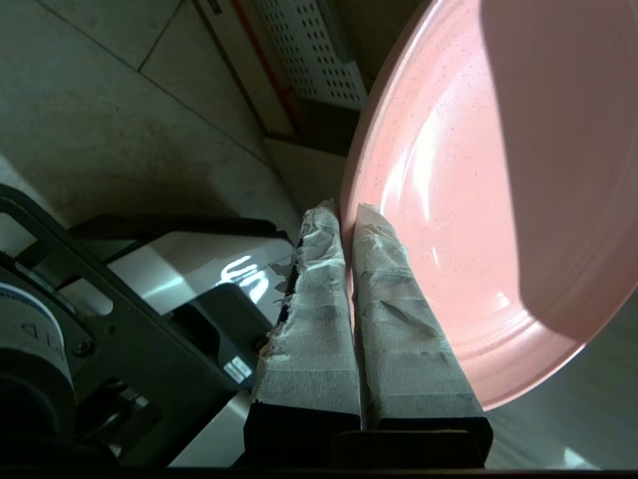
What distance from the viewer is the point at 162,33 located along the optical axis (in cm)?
68.2

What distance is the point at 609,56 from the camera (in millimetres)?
188

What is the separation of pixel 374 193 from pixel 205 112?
0.680 meters

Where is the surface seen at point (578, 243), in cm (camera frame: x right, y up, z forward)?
(13.5, -0.2, 22.6)

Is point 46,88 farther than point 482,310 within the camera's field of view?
Yes

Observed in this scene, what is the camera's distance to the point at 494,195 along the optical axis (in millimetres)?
200

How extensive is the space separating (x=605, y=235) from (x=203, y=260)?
418mm

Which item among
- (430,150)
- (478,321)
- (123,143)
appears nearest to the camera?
(430,150)

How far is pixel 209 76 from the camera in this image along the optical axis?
2.433ft

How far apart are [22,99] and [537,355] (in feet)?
2.269

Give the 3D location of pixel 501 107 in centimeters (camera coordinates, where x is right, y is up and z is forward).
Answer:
(7.5, 5.4, 17.9)

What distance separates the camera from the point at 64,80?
2.018 feet

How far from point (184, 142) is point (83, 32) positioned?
216 millimetres

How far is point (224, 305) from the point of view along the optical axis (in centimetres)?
57.9

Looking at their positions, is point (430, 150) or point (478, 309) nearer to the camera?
point (430, 150)

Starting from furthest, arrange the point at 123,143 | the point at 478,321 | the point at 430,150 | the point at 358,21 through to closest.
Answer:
the point at 123,143, the point at 358,21, the point at 478,321, the point at 430,150

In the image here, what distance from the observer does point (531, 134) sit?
0.641ft

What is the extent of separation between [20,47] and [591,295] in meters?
0.708

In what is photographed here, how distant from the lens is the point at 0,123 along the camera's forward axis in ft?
1.923

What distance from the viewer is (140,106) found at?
27.30 inches

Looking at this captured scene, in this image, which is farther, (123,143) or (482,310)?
(123,143)

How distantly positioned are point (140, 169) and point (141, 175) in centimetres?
1.0

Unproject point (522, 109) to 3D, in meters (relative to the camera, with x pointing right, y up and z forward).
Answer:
(0.087, 0.055, 0.186)
